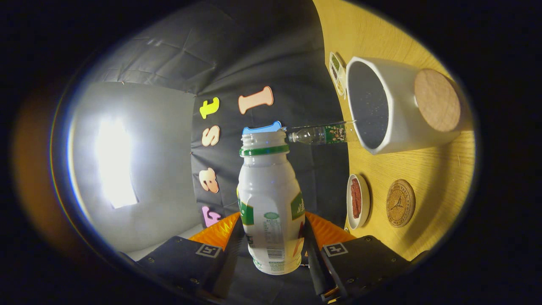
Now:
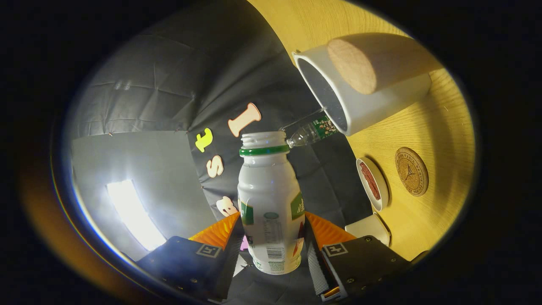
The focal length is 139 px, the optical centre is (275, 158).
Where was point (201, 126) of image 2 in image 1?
[212, 94]
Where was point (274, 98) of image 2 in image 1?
[293, 88]
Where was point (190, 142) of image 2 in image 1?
[195, 106]
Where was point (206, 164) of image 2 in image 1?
[202, 131]
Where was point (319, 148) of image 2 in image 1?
[317, 151]
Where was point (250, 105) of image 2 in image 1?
[266, 88]
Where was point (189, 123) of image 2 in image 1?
[201, 88]
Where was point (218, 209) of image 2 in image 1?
[199, 179]
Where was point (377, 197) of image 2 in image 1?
[356, 216]
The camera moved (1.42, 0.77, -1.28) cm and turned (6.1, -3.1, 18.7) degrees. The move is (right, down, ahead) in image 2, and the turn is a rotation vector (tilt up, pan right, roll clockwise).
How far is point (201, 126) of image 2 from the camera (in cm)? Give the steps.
Match in image 1: (212, 94)
Lens distortion: too large to triangulate
Depth by eye ≈ 119.3 cm
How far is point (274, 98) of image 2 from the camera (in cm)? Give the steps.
Match in image 1: (293, 88)
Lens distortion: too large to triangulate
Depth by eye ≈ 85.8 cm
